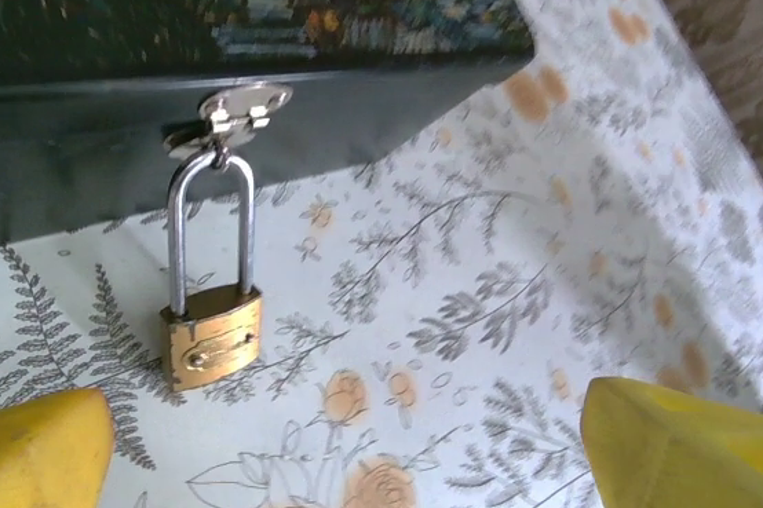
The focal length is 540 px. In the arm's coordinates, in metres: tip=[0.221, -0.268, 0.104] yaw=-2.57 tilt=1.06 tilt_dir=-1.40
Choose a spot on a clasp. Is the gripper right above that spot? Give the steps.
Clasp: at (232, 110)
Spot straight below the gripper: (182, 445)
Gap right in the image ≈ -0.023 m (measured in the arm's xy plane; from this camera angle, the point appears right of the landing spot)
Gap up in the image ≈ 0.062 m
Image right, in the arm's axes = (cos(yaw), sin(yaw)) = (cos(-2.57), sin(-2.57)) = (-0.841, -0.541)
Image up, in the arm's axes = (-sin(yaw), cos(yaw)) = (0.541, -0.841)
Move = gap right × image right + gap up × image up = -0.023 × (-0.841, -0.541) + 0.062 × (0.541, -0.841) = (0.053, -0.040) m
Target = tip + move = (0.221, -0.268) + (0.053, -0.040) = (0.274, -0.308) m
Length of the move = √(0.053² + (-0.040)²) = 0.066 m
Lined up (within 0.02 m)? 0.066 ≥ 0.02, so no
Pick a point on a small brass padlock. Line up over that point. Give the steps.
Small brass padlock: at (210, 335)
Spot straight below the gripper: (182, 445)
Gap right in the image ≈ -0.004 m
Gap up in the image ≈ 0.027 m
Image right, in the arm's axes = (cos(yaw), sin(yaw)) = (cos(-2.57), sin(-2.57)) = (-0.841, -0.541)
Image up, in the arm's axes = (-sin(yaw), cos(yaw)) = (0.541, -0.841)
Move = gap right × image right + gap up × image up = -0.004 × (-0.841, -0.541) + 0.027 × (0.541, -0.841) = (0.018, -0.021) m
Target = tip + move = (0.221, -0.268) + (0.018, -0.021) = (0.239, -0.289) m
Length of the move = √(0.018² + (-0.021)²) = 0.028 m
Lined up before the move (within 0.02 m)? 0.028 ≥ 0.02, so no
